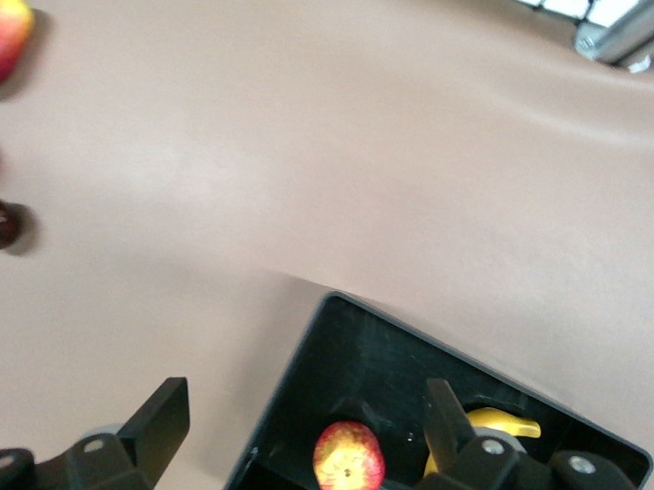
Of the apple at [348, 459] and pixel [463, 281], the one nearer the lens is the apple at [348, 459].
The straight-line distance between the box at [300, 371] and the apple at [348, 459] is 108 mm.
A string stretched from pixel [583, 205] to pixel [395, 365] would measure 272 mm.
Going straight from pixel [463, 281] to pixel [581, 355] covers 155 mm.
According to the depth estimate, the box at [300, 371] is 456 mm from the camera.
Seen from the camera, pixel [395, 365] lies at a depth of 449 mm.
